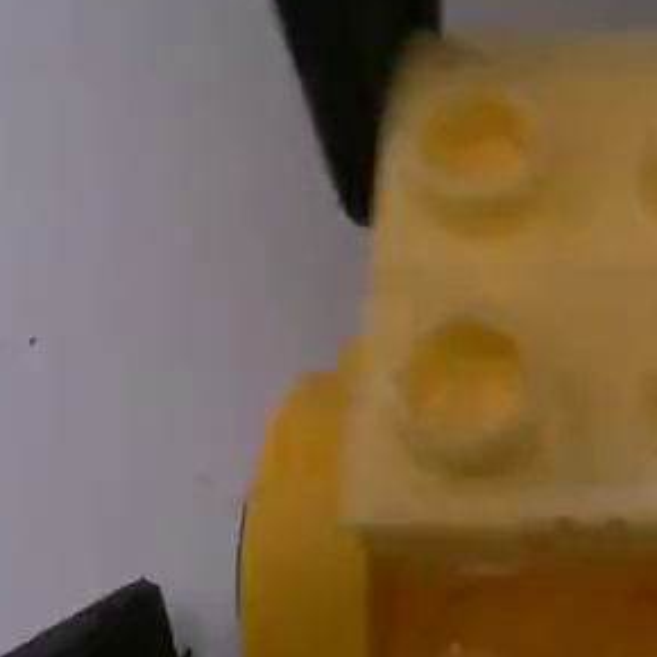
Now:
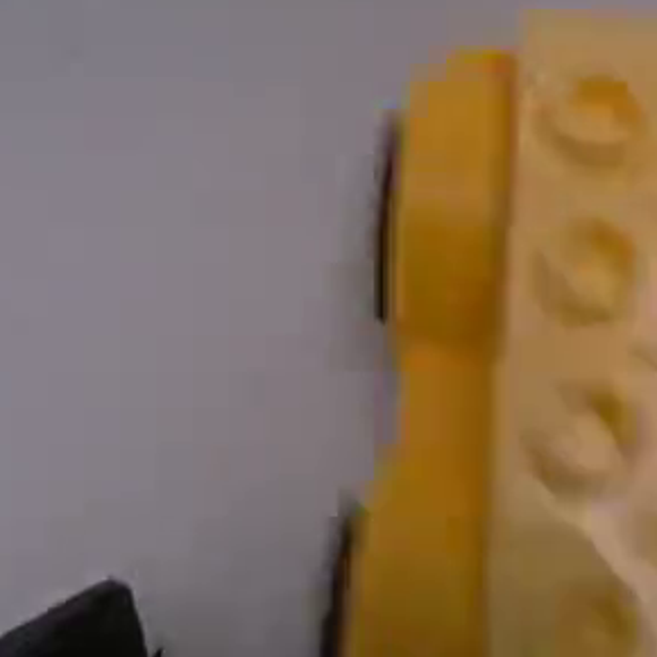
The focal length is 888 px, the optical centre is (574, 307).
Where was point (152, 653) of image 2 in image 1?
on the gripper
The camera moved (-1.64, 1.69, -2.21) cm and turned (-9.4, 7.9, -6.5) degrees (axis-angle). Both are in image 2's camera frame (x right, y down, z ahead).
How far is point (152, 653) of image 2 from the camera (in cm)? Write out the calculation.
Same point in image 1: it moves with the camera, so can't triangulate
Depth by eye ≈ 10.5 cm
